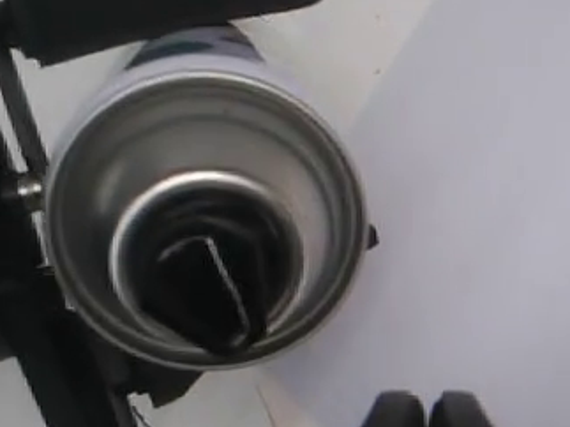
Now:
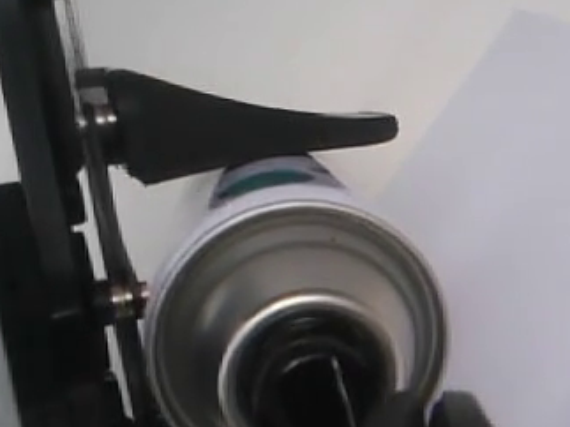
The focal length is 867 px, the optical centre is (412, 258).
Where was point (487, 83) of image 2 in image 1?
out of view
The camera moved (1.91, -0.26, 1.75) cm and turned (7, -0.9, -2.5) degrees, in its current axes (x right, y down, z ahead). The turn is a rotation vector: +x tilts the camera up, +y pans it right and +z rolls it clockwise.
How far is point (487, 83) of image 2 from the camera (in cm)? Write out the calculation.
Match in image 1: out of view, so can't triangulate
Depth ≈ 30.9 cm
